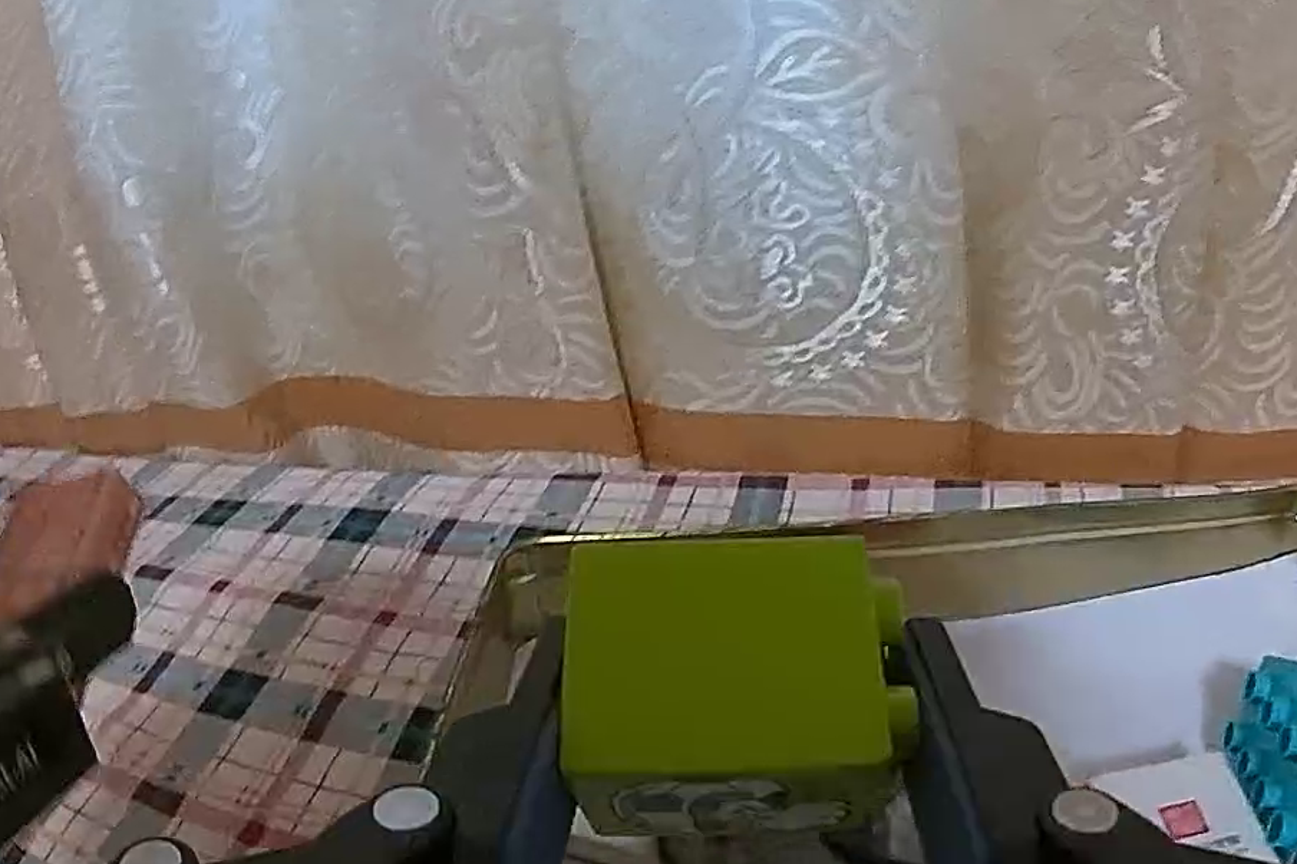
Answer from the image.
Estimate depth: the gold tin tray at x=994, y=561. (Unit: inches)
About 11.0 in from the camera.
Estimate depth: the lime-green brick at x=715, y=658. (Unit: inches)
About 4.0 in from the camera.
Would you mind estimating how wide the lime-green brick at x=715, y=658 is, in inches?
Around 1.5 in across.
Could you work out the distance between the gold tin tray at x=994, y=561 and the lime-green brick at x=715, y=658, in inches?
They're about 7.8 in apart.
